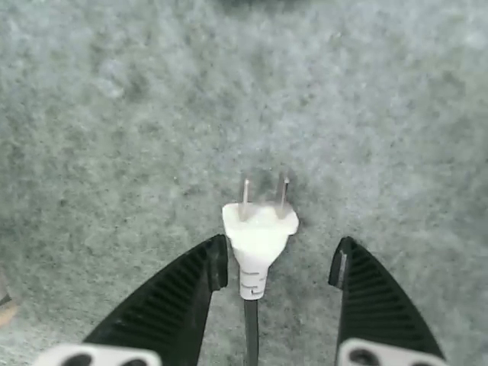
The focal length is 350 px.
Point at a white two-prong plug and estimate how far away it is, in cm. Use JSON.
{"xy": [258, 228], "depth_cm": 12.7}
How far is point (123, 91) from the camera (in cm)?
11.7
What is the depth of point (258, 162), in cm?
12.4
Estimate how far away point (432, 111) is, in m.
0.111
